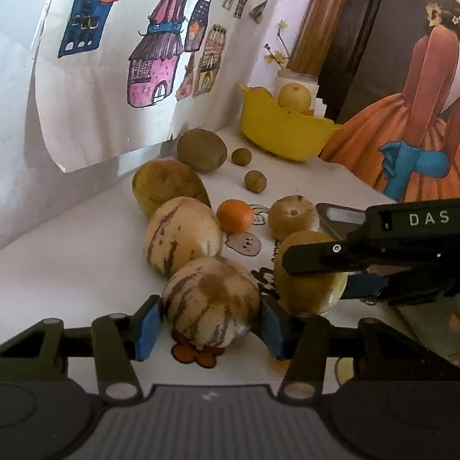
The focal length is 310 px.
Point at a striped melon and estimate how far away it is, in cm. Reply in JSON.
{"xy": [210, 306], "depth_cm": 13.2}
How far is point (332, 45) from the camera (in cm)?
70.8
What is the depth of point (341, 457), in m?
0.04
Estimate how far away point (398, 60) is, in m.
0.66
